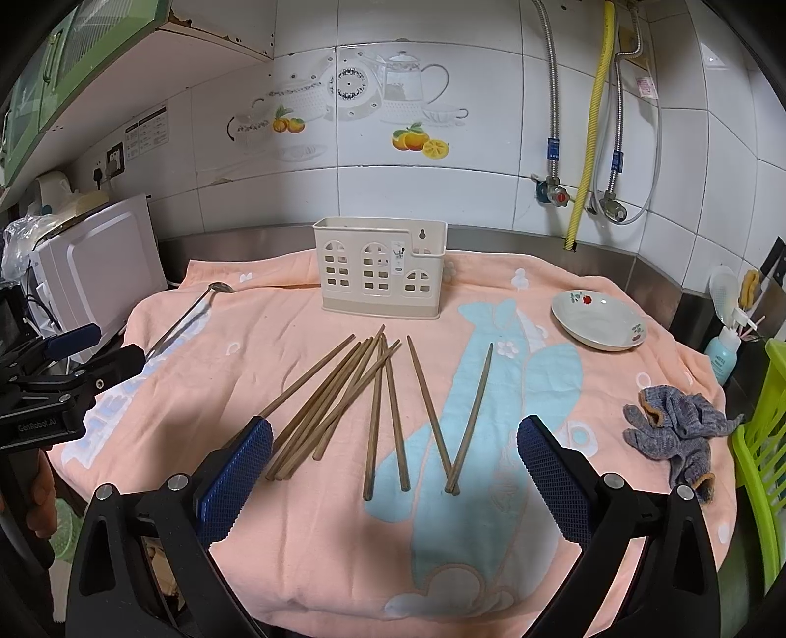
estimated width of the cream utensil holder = 19 cm
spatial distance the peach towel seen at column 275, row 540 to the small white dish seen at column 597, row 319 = 57 cm
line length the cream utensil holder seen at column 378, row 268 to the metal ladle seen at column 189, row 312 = 36 cm
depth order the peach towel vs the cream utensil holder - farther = the cream utensil holder
